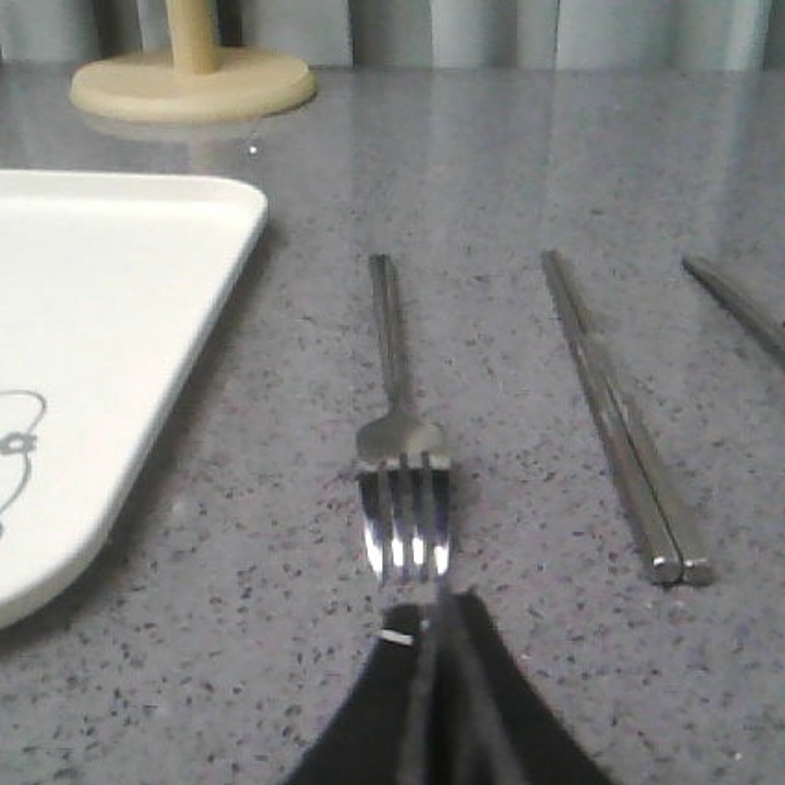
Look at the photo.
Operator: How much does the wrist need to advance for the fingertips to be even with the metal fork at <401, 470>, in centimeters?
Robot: 11.3 cm.
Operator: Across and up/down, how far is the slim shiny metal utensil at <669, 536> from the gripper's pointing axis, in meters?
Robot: 0.055 m right and 0.030 m down.
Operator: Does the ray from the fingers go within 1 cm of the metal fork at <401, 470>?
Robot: No.
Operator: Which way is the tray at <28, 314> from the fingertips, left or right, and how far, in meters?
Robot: 0.140 m left.
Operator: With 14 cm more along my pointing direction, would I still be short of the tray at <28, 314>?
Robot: Yes.
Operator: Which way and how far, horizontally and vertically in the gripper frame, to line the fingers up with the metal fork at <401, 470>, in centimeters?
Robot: 0.9 cm left and 2.1 cm down.
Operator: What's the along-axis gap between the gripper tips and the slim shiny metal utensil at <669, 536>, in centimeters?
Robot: 9.5 cm.
